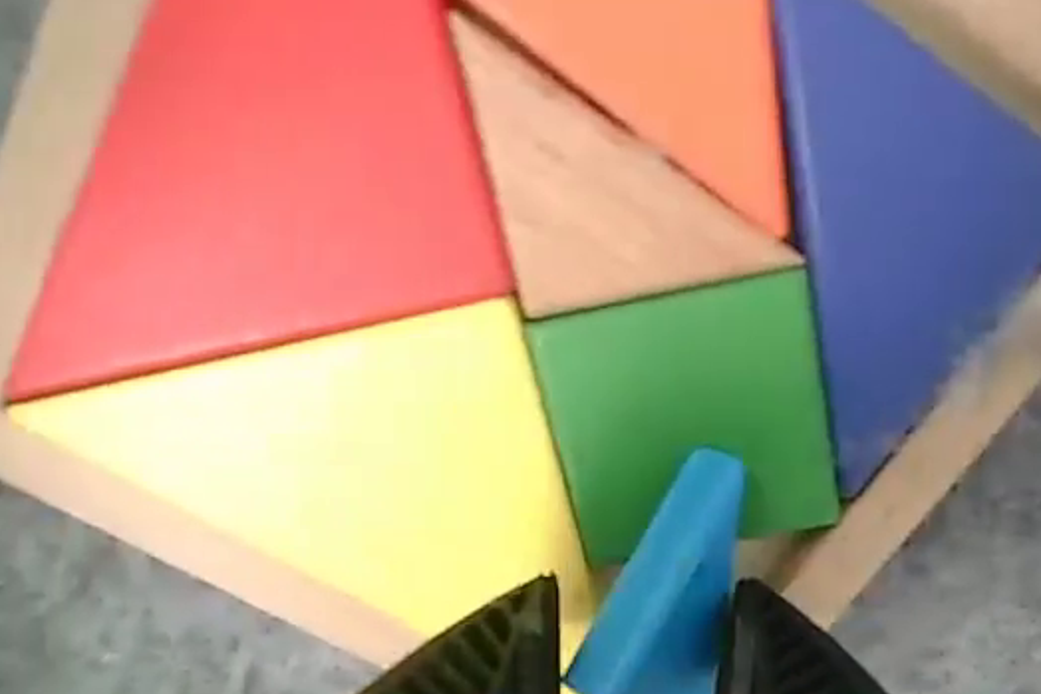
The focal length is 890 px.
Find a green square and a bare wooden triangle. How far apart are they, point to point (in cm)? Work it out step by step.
Green square: pixel (678, 376), depth ≈ 11.6 cm
Bare wooden triangle: pixel (579, 217), depth ≈ 11.3 cm
Offset in the image plane ≈ 2.3 cm
Depth offset = 11.6 − 11.3 = 0.3 cm
Straight-line distance = √(offset in the image plane² + depth offset²) = √(2.3² + 0.3²) = 2.3 cm
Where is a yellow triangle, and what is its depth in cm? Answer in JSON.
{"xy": [358, 454], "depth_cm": 12.3}
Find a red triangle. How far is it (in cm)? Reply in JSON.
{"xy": [259, 168], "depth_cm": 11.2}
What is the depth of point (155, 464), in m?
0.12
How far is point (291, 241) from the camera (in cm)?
11.4
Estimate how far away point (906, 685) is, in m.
0.14
